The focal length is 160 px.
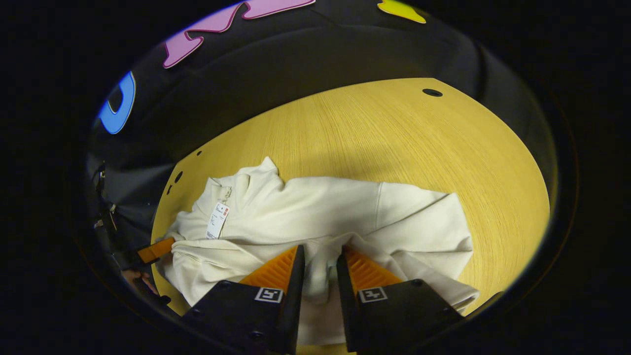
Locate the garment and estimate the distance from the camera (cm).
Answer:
(320, 207), 18.5 cm

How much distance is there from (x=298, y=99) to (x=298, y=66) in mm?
120

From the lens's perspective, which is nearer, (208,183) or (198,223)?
(198,223)

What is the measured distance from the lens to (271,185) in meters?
0.216

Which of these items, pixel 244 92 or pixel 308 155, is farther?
pixel 244 92

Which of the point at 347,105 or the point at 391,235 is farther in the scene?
the point at 347,105

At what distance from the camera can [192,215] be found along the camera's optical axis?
0.808 feet

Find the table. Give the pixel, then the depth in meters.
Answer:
(419, 138), 0.201 meters

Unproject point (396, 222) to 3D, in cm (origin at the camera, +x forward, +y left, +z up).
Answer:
(14.2, -8.2, -4.8)

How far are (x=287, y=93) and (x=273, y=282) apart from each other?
0.446 metres

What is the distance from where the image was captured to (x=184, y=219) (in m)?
0.250

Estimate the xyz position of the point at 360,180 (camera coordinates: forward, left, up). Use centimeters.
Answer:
(19.8, -5.6, 0.2)

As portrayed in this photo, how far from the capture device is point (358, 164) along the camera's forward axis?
0.699ft

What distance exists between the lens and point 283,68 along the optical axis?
27.7 centimetres

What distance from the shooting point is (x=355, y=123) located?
0.864 feet

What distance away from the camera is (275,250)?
15.9cm

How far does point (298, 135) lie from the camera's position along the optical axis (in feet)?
0.959

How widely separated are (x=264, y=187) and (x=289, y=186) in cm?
4.3

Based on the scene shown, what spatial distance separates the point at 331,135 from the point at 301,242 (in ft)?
0.659
